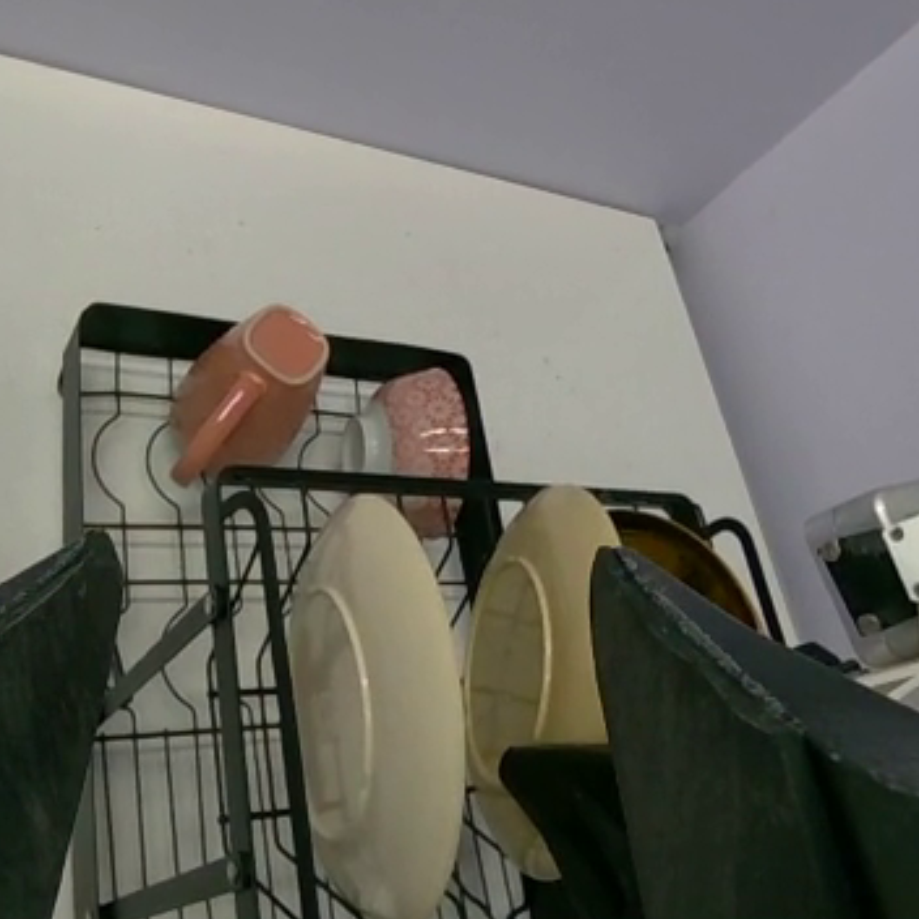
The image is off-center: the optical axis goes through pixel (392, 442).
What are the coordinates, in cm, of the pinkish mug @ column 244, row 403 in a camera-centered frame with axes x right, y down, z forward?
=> (-8.6, -2.3, 59.0)
